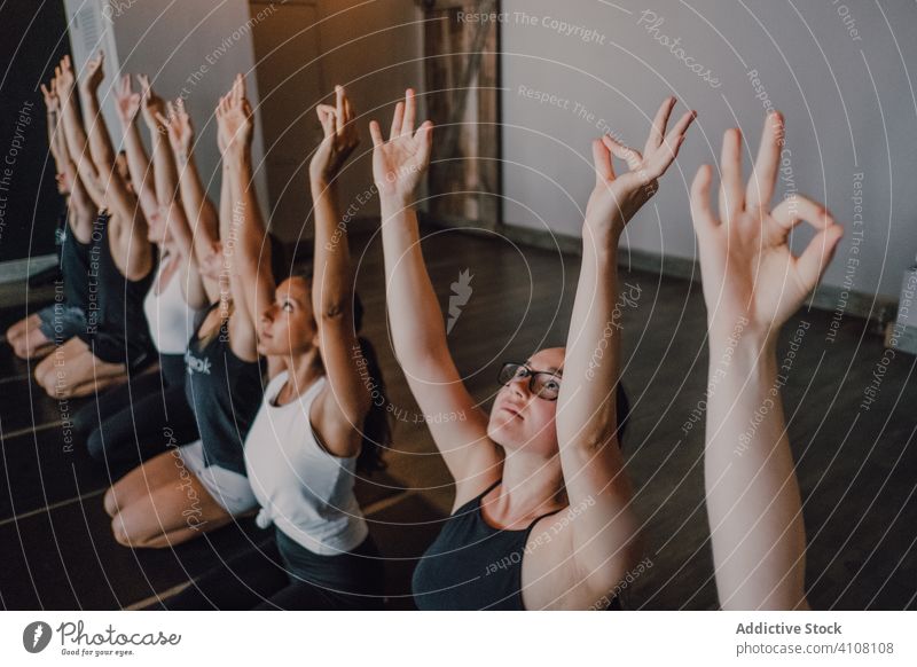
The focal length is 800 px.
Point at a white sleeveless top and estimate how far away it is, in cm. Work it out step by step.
Position in the image: (303, 477)
Opposite edges: (266, 390), (337, 552)
Apparent span = sqrt((337 - 266)^2 + (552 - 390)^2) = 177 px
Actual span: about 43.9 cm
Depth = focal length * actual span / apparent span = 800 * 43.9 / 177 = 198.4 cm
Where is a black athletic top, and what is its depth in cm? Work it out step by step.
Position in the image: (221, 398)
Opposite edges: (212, 306), (233, 471)
Apparent span = sqrt((233 - 212)^2 + (471 - 306)^2) = 166 px
Actual span: about 44.9 cm
Depth = focal length * actual span / apparent span = 800 * 44.9 / 166 = 216.4 cm
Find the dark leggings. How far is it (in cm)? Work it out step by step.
Position in the image: (289, 581)
Opposite edges: (156, 606), (381, 572)
Apparent span = sqrt((381 - 156)^2 + (606 - 572)^2) = 228 px
Actual span: about 55.0 cm
Depth = focal length * actual span / apparent span = 800 * 55.0 / 228 = 193.0 cm
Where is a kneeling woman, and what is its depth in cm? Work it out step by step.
Position in the image: (304, 403)
Opposite edges: (308, 605), (318, 110)
Apparent span = sqrt((318 - 308)^2 + (605 - 110)^2) = 495 px
Actual span: about 121.1 cm
Depth = focal length * actual span / apparent span = 800 * 121.1 / 495 = 195.7 cm
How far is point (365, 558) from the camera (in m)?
1.95
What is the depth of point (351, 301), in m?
1.89
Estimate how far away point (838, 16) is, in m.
1.77
